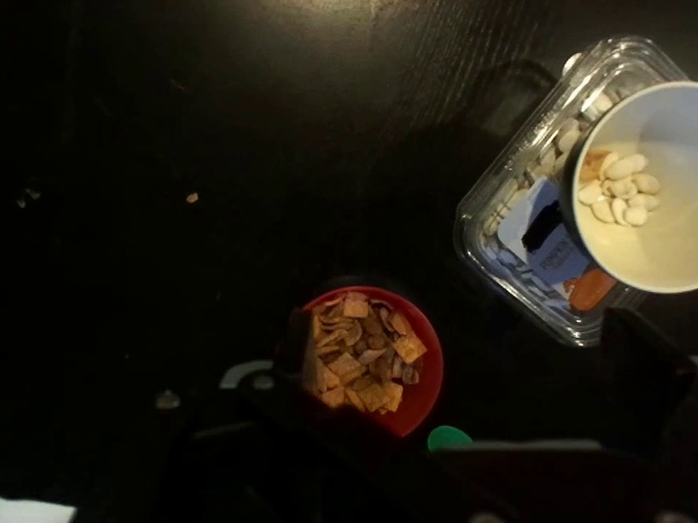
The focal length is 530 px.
In camera coordinates, the stray crumb at [193, 198] has a depth of 396 mm.
The image puts the pale nuts at [622, 193] at a depth of 330 mm.
The camera sees the spot at [370, 201] at a depth of 406 mm.
In camera coordinates, the snack mix at [367, 349] has a depth of 401 mm.
From the camera, the spot at [593, 416] is more distant than the spot at [289, 65] by 60 mm.
From the look of it, the spot at [654, 497] is 72 mm from the camera.
The direct distance between the snack mix at [367, 349] and the stray crumb at [193, 198] works out to 171 mm.
Measured from the camera, the spot at [154, 395] is 415 mm away.
